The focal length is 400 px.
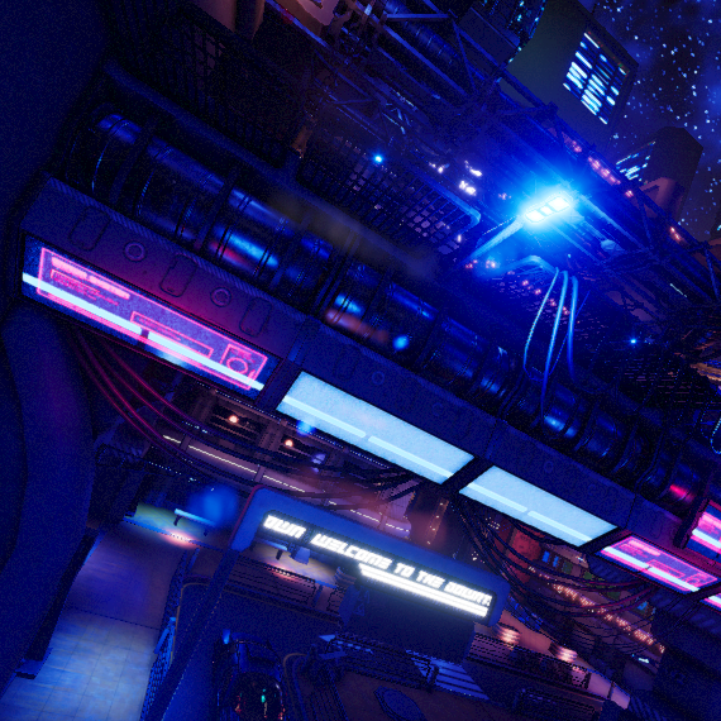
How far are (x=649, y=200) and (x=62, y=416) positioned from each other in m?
22.6

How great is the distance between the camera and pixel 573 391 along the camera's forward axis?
11.5 metres

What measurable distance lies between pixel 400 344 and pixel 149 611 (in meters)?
13.8

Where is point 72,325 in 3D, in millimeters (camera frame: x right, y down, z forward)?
(-5419, -637, 7663)

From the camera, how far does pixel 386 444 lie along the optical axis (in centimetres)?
922

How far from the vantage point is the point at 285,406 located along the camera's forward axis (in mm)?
8666

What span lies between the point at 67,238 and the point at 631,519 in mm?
14155

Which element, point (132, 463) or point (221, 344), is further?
point (132, 463)

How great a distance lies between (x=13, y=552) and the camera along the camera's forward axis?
743 cm

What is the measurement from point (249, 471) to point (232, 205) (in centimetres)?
2164

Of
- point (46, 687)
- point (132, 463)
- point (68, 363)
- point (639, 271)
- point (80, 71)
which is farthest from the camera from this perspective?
point (132, 463)

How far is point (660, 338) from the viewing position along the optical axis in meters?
24.4

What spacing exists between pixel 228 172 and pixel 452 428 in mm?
6843

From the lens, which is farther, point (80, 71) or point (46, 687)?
point (46, 687)

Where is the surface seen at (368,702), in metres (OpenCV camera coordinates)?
(0.31, 12.84, 14.59)

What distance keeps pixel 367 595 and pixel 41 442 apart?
22.2ft

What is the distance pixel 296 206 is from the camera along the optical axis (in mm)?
8514

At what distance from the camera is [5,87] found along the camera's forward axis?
5.27 meters

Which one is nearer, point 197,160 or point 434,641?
point 434,641

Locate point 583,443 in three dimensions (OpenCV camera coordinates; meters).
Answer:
(5.89, 2.21, 10.59)

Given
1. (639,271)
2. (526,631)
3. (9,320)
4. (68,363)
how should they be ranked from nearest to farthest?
1. (9,320)
2. (68,363)
3. (639,271)
4. (526,631)

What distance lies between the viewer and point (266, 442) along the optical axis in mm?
27536

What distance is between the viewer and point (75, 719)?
29.9ft
